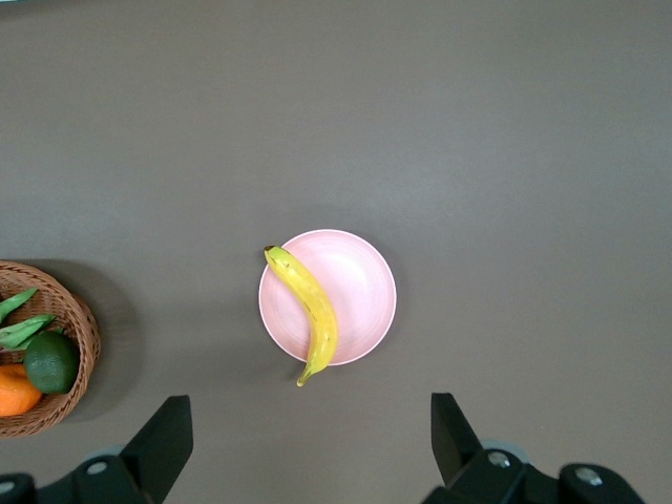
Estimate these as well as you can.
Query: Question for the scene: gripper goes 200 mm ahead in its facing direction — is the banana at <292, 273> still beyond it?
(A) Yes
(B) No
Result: A
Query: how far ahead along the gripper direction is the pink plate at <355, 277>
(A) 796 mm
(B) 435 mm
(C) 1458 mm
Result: B
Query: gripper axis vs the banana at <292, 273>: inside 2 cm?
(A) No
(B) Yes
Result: A
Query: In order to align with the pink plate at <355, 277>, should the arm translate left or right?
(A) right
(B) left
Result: A
